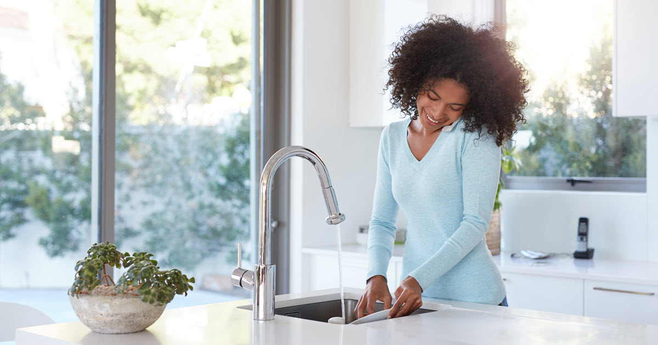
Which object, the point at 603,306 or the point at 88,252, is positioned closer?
the point at 88,252

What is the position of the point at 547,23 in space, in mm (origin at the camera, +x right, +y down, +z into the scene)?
(1070, -729, 3172)

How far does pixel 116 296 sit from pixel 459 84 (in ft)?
3.31

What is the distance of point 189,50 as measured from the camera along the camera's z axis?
2945 millimetres

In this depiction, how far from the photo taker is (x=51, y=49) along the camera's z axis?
8.07ft

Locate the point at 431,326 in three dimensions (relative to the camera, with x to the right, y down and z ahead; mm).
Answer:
(206, 309, 1300)

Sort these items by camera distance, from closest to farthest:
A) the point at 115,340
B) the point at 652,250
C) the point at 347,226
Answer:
the point at 115,340
the point at 652,250
the point at 347,226

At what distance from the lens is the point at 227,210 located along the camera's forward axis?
3137mm

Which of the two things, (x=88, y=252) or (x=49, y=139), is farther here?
(x=49, y=139)

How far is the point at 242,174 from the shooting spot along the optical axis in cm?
319

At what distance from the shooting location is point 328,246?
10.6 feet

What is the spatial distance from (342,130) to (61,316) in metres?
1.60

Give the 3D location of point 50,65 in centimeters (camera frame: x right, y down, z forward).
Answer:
(-105, -41, 245)

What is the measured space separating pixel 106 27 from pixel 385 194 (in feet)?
4.59

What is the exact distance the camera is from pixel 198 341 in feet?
3.74

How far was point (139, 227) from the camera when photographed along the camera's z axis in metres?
2.75

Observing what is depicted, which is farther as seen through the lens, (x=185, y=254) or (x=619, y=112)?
(x=185, y=254)

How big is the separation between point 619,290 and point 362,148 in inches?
60.9

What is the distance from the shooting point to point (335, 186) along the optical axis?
10.8ft

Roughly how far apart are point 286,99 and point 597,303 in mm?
1699

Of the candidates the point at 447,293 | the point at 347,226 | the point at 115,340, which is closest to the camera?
the point at 115,340

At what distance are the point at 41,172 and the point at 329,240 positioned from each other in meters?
1.43

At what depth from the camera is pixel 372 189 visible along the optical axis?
353 centimetres
